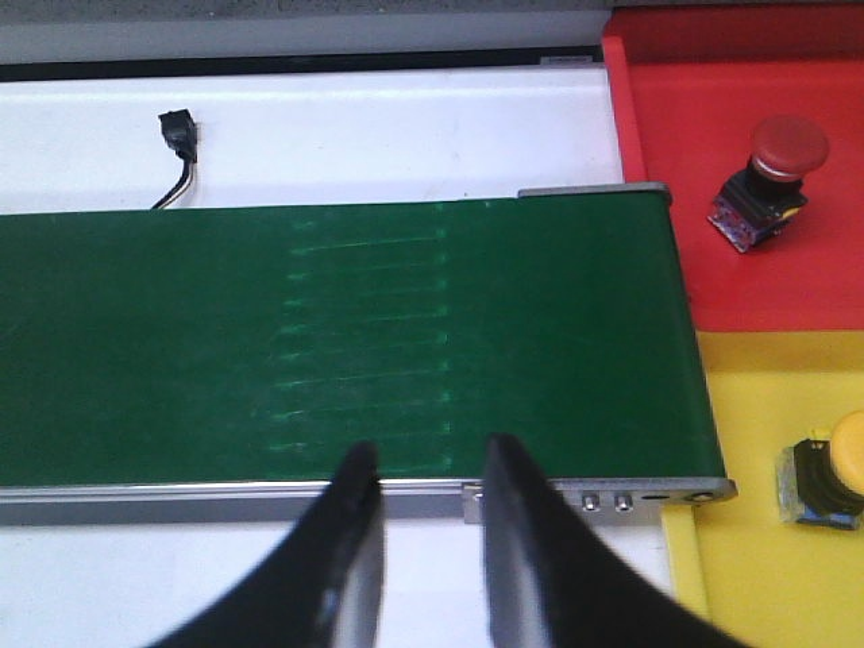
**Question:** Turning the image 90 degrees counterclockwise, in which half would the red-capped button at <790, 147> land, top or bottom?
**Answer:** top

**Question:** Seen from the wrist camera, if the yellow button at <847, 438> were carried over to a box held by the gripper, which way would the yellow button at <847, 438> move, left or right?
**Answer:** left

